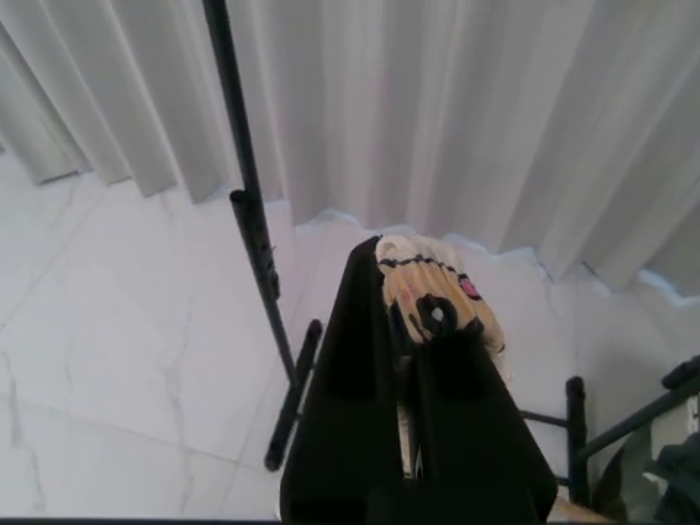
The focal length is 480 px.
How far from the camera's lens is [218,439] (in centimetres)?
116.7

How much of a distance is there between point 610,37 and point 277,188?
0.980m

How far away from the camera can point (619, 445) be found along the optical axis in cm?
109.4

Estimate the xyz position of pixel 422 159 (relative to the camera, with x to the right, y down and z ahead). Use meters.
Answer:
(0.196, -0.279, 1.285)

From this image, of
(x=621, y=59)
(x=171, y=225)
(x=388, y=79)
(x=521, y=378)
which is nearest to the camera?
(x=621, y=59)

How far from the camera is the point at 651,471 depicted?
699mm

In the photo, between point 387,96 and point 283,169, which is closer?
point 387,96

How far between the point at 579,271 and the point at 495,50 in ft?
2.544

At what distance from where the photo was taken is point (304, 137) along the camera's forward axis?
1.306m

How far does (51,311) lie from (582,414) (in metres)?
1.493

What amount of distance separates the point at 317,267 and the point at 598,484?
923 millimetres

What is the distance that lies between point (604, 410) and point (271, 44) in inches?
48.43

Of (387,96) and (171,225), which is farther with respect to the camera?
(171,225)

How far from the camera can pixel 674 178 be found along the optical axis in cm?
111.3

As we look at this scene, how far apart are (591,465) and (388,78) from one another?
3.411ft

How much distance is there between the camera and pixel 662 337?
135.0cm

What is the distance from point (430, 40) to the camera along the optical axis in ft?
3.374

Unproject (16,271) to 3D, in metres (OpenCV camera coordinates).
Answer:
(-1.029, 0.029, 1.440)

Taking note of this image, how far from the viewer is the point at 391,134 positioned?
1.244m

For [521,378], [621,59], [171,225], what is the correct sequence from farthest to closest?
[171,225]
[521,378]
[621,59]

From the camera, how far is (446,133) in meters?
1.173

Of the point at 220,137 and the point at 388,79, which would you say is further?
the point at 220,137

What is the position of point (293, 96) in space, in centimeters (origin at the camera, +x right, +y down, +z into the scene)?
(-14.1, -41.8, 119.3)
